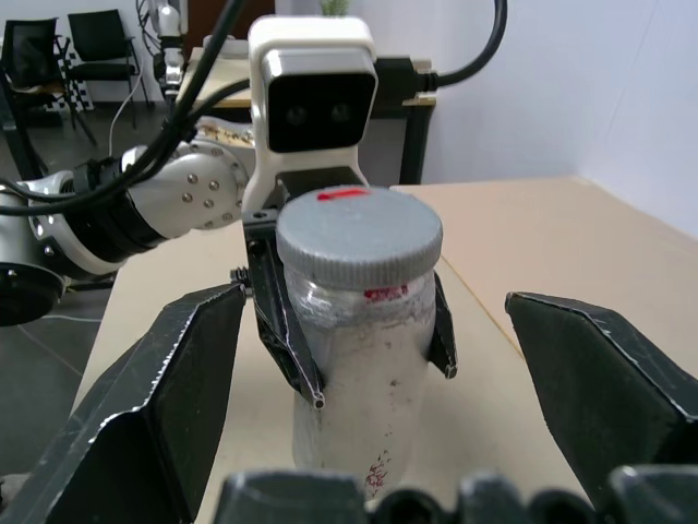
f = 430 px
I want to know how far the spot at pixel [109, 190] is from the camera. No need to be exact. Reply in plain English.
The camera depth at the spot at pixel [109, 190] is 21 cm.
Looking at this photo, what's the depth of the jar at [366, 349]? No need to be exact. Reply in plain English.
From the lens, the jar at [366, 349] is about 12 cm away.
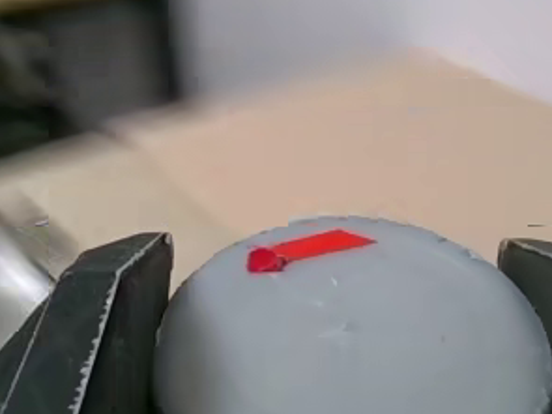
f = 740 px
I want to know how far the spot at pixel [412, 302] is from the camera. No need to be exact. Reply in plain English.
The camera depth at the spot at pixel [412, 302] is 9 cm.
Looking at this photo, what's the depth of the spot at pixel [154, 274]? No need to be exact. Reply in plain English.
From the lens, the spot at pixel [154, 274] is about 9 cm away.
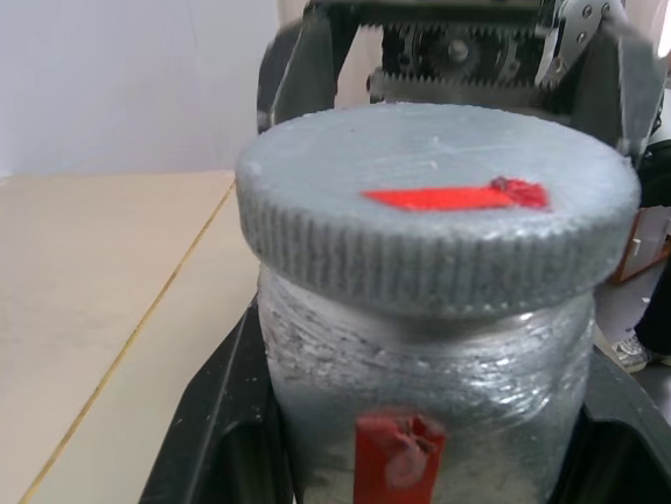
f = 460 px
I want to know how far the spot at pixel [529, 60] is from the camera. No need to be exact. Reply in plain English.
The camera depth at the spot at pixel [529, 60] is 12 cm.
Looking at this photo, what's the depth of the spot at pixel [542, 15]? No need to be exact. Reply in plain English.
From the lens, the spot at pixel [542, 15] is about 12 cm away.
